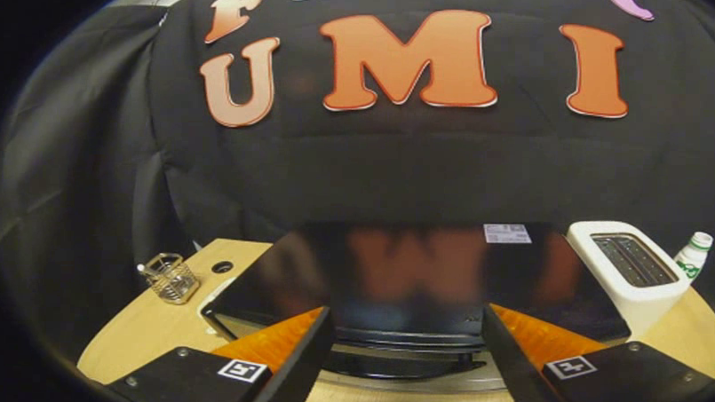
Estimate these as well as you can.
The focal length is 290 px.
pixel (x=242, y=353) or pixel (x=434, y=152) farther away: Pixel (x=434, y=152).
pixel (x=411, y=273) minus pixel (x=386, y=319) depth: 55 mm.
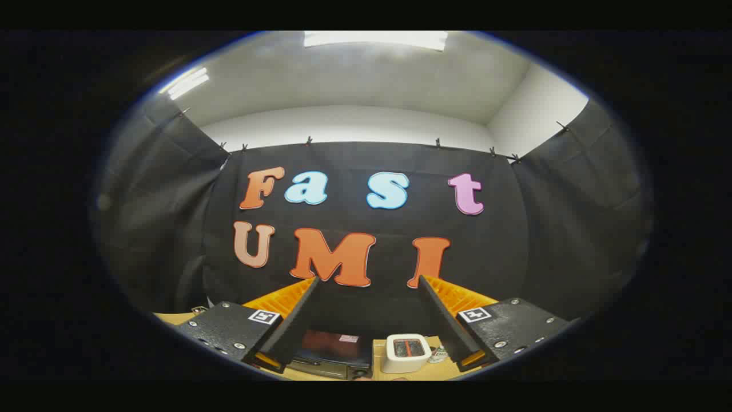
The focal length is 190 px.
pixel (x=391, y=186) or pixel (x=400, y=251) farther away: Pixel (x=391, y=186).
